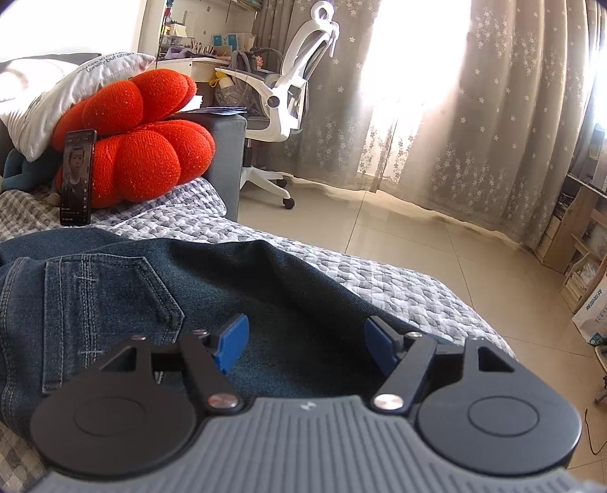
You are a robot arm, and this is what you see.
1. what depth is the spot at pixel (110, 216) at
That's 1.4 feet.
2. How far away from the viewer does the spot at pixel (266, 303) sit?
I'd say 0.7 feet.
3. How far off is the spot at pixel (266, 303) from the spot at pixel (437, 252)?
4.4 feet or so.
4. Looking at this photo, what's the depth of the spot at pixel (299, 142)?
5.8 feet or so.
5. Please tell me the depth of the spot at pixel (401, 234) as seen from the camera.
The depth is 4.8 feet.
6. Identify the one closer to the camera: the spot at pixel (438, 170) or the spot at pixel (437, 252).
It's the spot at pixel (437, 252).
